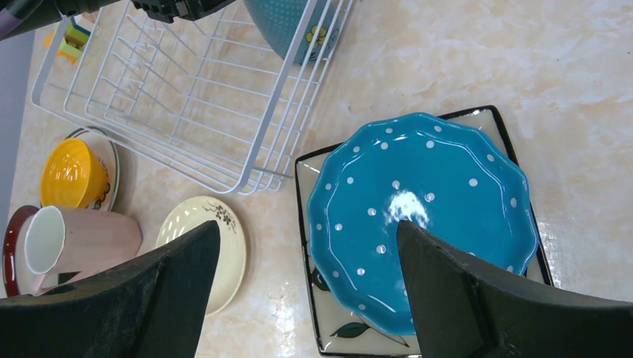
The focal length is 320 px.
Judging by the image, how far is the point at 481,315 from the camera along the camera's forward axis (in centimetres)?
7.5

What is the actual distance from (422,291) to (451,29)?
0.32 metres

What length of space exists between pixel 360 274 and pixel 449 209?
104 millimetres

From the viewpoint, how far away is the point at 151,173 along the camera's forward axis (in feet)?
1.61

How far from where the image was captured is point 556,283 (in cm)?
26.8

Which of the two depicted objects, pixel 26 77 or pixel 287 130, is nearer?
pixel 287 130

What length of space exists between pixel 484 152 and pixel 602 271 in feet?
0.43

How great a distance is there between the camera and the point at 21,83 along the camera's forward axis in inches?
29.03

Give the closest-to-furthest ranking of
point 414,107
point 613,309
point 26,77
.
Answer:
point 613,309 → point 414,107 → point 26,77

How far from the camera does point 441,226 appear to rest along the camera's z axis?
0.29m

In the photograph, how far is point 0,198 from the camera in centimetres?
67.9

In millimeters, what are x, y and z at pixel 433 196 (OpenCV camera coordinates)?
(106, 14, 293)

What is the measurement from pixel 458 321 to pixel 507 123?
0.907 ft

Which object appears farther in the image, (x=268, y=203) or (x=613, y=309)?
(x=268, y=203)

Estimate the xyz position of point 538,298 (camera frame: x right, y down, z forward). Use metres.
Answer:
(0.043, 0.023, 0.062)

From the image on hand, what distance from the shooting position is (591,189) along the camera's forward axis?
26.9 cm

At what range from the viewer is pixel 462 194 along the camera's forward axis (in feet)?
0.93

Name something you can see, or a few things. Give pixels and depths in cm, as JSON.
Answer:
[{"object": "pink cup", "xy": [82, 239], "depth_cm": 38.8}, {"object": "cream plate", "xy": [231, 257], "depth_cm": 40.1}, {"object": "teal polka-dot plate", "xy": [426, 216], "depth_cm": 29.3}, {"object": "orange-yellow bowl", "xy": [75, 171], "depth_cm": 49.6}, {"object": "square flowered plate", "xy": [351, 328], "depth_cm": 31.7}]
